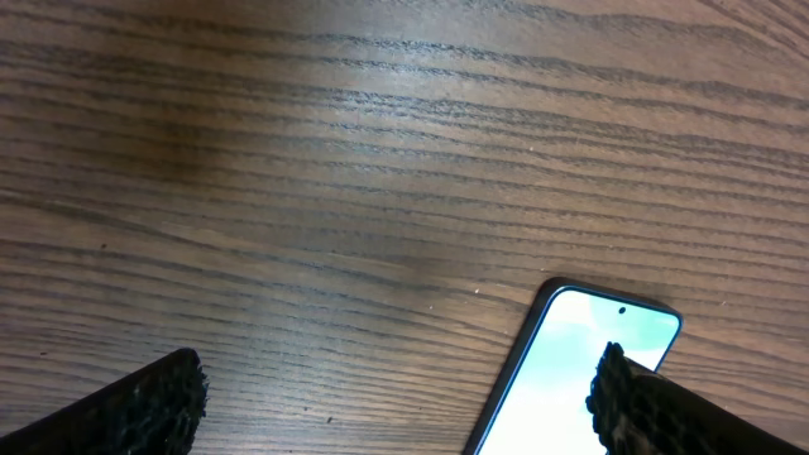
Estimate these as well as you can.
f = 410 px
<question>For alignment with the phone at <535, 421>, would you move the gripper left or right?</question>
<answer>Right.</answer>
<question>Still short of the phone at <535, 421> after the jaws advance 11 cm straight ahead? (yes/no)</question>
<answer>No.</answer>
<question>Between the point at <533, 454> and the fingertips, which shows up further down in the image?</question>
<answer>The point at <533, 454>.</answer>
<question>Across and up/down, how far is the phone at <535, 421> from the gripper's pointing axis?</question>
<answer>Right 6.1 cm; down 9.0 cm.</answer>
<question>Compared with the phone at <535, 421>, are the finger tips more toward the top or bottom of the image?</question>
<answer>Top.</answer>
